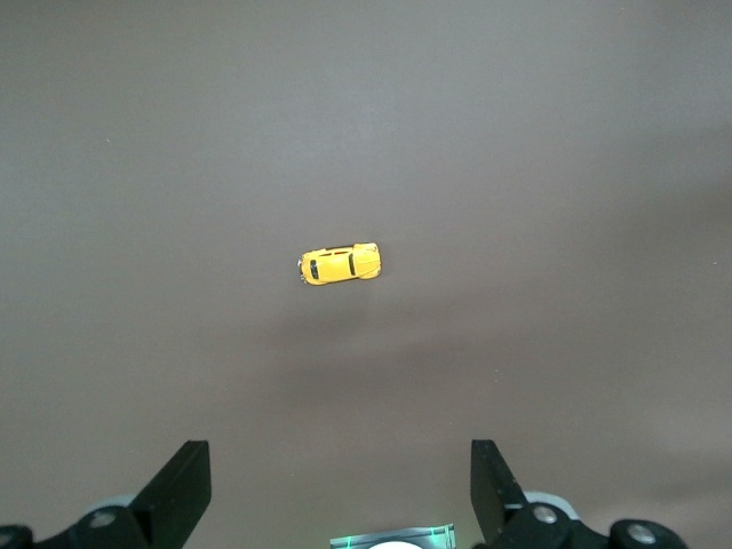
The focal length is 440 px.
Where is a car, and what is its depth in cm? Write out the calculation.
Pixel: (339, 263)
Opposite edges: (299, 269), (379, 259)
Apparent size = √((379 - 299)² + (269 - 259)²) = 81 px
Real size ≈ 10.8 cm
Distance = focal length × real size / apparent size = 440 × 10.8 / 81 = 58.7 cm
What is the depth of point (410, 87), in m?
0.57
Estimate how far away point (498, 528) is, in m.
0.12
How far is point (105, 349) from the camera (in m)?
0.63
